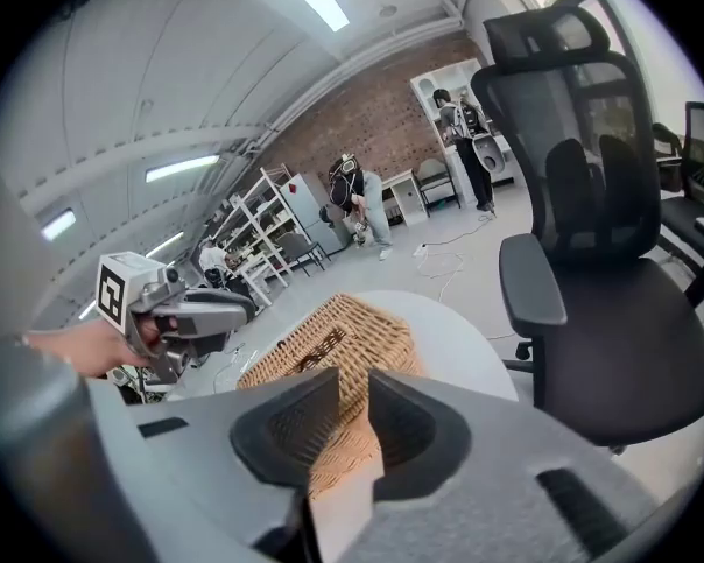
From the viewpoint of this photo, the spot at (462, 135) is 4.5 feet away.
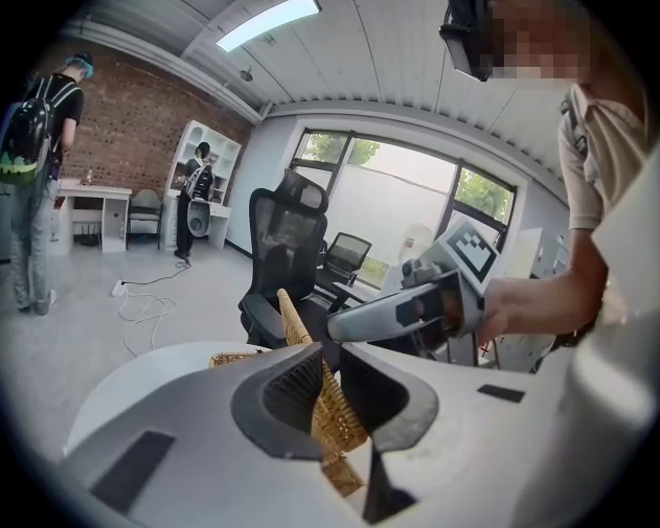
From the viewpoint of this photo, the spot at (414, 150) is 6.0 feet away.
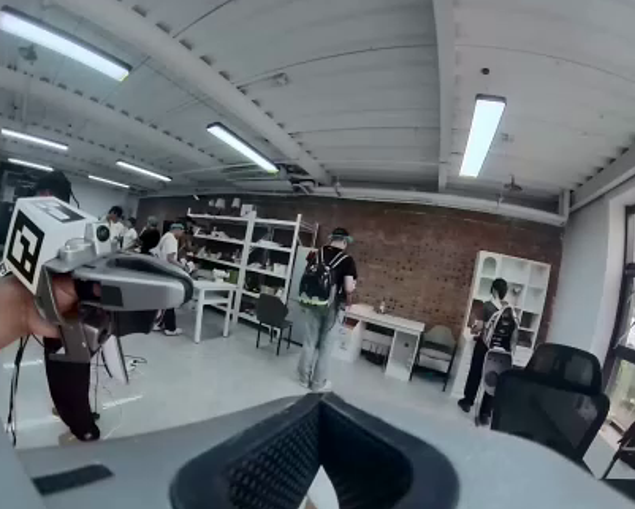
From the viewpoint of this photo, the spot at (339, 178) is 14.5 feet away.
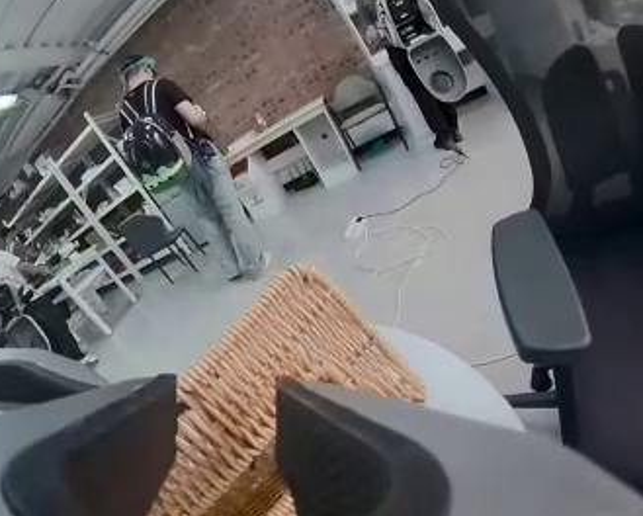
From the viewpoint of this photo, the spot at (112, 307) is 10.1 feet away.
